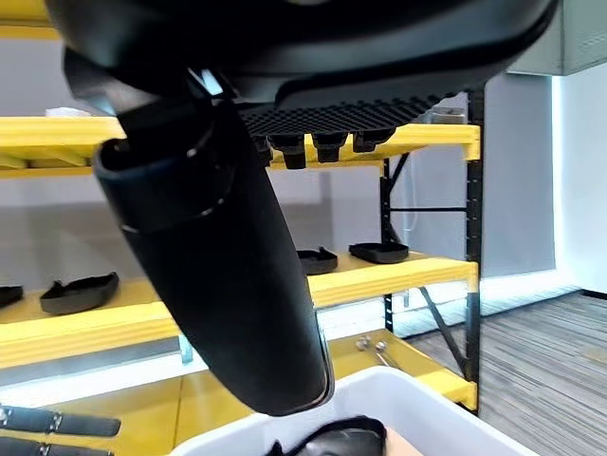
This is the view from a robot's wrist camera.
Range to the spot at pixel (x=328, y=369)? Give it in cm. 9.7
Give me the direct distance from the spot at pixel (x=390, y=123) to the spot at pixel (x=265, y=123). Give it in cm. 3.7
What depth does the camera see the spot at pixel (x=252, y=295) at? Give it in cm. 6.5
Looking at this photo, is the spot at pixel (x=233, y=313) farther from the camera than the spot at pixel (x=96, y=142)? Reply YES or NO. NO
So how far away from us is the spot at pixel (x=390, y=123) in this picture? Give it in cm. 8.5
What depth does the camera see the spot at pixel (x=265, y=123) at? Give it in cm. 7.7
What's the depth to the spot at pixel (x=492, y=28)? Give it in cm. 4.1
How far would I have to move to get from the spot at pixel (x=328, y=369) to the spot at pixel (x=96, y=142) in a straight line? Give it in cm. 58.8
